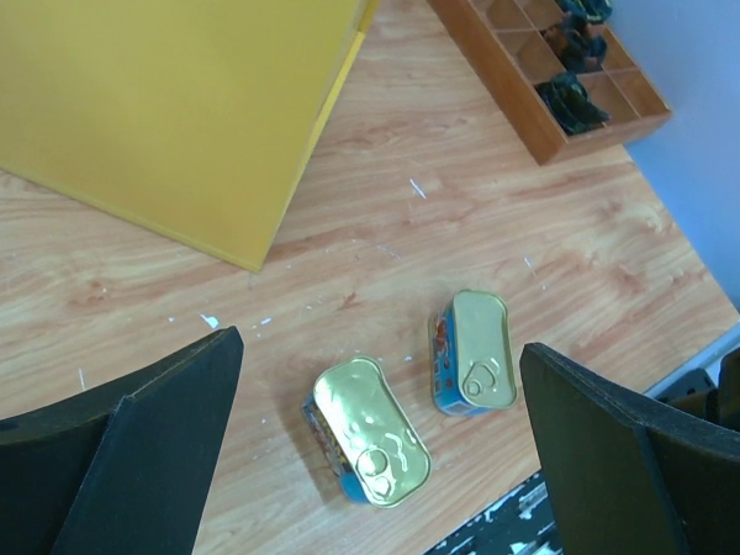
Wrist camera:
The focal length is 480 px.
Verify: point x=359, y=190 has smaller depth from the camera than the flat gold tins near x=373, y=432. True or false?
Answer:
False.
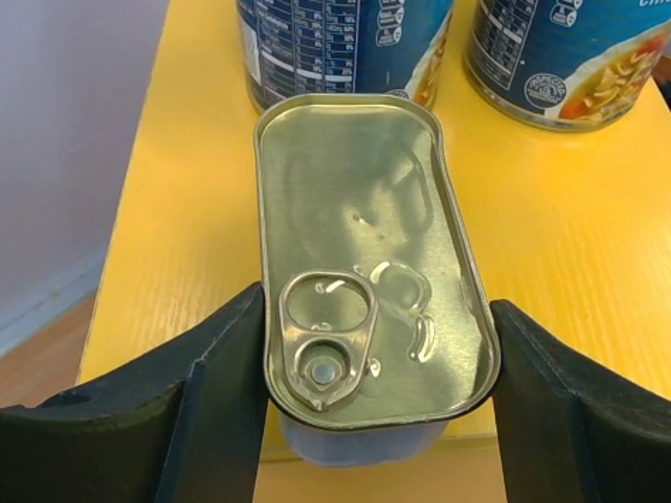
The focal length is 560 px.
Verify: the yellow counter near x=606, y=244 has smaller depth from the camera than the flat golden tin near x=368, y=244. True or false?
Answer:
False.
